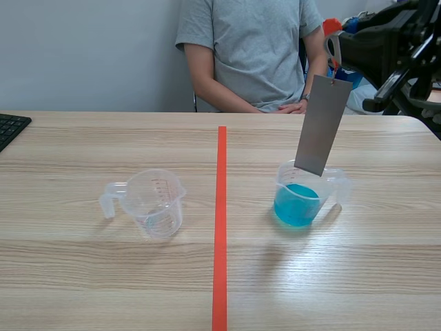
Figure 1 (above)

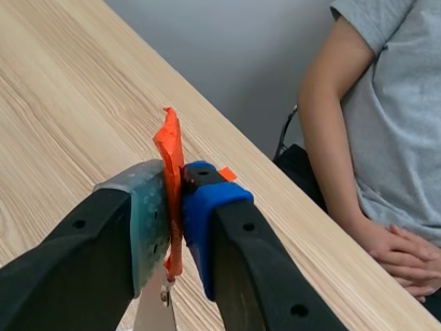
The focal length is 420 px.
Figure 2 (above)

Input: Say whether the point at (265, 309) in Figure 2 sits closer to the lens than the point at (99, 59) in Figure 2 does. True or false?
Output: true
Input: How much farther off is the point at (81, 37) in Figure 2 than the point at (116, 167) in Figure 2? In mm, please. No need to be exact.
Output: 126
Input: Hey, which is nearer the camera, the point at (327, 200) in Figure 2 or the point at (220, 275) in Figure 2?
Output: point at (220, 275) in Figure 2
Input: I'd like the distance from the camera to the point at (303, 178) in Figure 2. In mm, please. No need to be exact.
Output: 817
